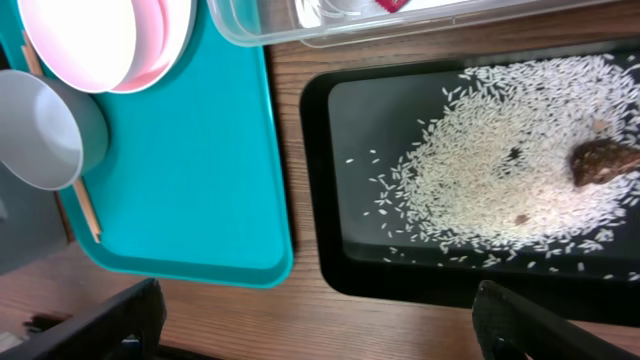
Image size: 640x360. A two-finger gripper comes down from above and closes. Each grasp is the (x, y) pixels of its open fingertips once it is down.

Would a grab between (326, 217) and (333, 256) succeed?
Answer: No

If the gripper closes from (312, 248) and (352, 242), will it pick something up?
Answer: Yes

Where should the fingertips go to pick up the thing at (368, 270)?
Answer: [[299, 213], [356, 211]]

